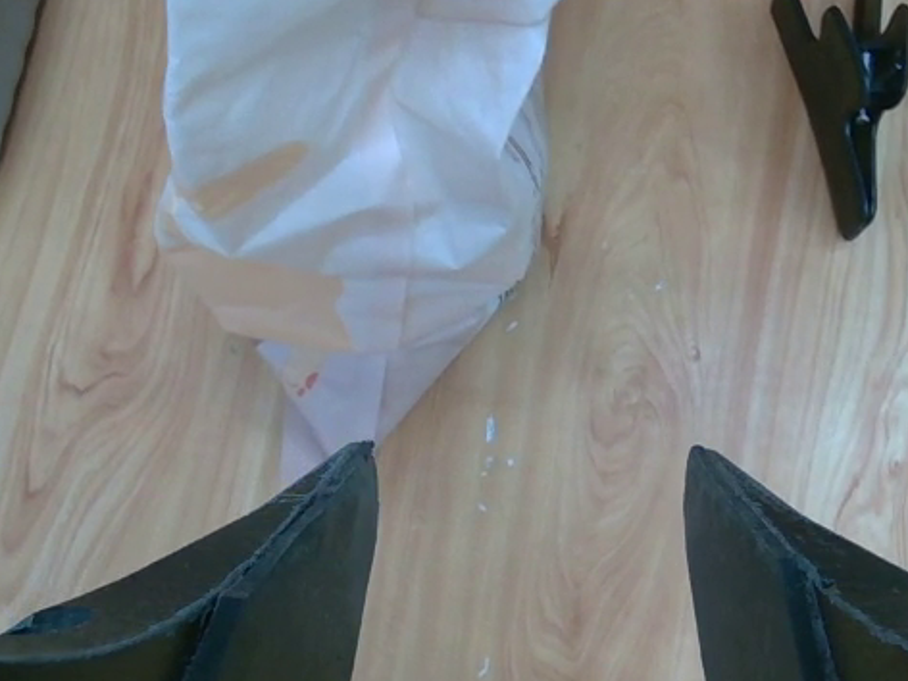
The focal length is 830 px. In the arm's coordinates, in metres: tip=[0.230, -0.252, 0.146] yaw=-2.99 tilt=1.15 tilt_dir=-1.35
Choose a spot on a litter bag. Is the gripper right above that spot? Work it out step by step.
Litter bag: at (326, 152)
Where the gripper would land: (586, 522)
Gap right in the image: about -0.045 m
Gap up in the image: about 0.067 m
Image right, in the arm's axes = (cos(yaw), sin(yaw)) = (cos(-2.99), sin(-2.99)) = (-0.989, -0.151)
Image up, in the arm's axes = (-sin(yaw), cos(yaw)) = (0.151, -0.989)
Move = gap right * image right + gap up * image up = -0.045 * (-0.989, -0.151) + 0.067 * (0.151, -0.989) = (0.055, -0.059) m
Target = tip + move = (0.230, -0.252) + (0.055, -0.059) = (0.285, -0.311) m
Length of the move = sqrt(0.055^2 + (-0.059)^2) = 0.081 m
Lined up (within 0.02 m)? 0.081 >= 0.02, so no
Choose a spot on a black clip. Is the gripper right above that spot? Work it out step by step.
Black clip: at (853, 66)
Where the gripper would land: (586, 522)
Gap right in the image: about 0.091 m
Gap up in the image: about 0.145 m
Image right, in the arm's axes = (cos(yaw), sin(yaw)) = (cos(-2.99), sin(-2.99)) = (-0.989, -0.151)
Image up, in the arm's axes = (-sin(yaw), cos(yaw)) = (0.151, -0.989)
Move = gap right * image right + gap up * image up = 0.091 * (-0.989, -0.151) + 0.145 * (0.151, -0.989) = (-0.068, -0.157) m
Target = tip + move = (0.230, -0.252) + (-0.068, -0.157) = (0.162, -0.409) m
Length of the move = sqrt((-0.068)^2 + (-0.157)^2) = 0.171 m
Lined up (within 0.02 m)? 0.171 >= 0.02, so no
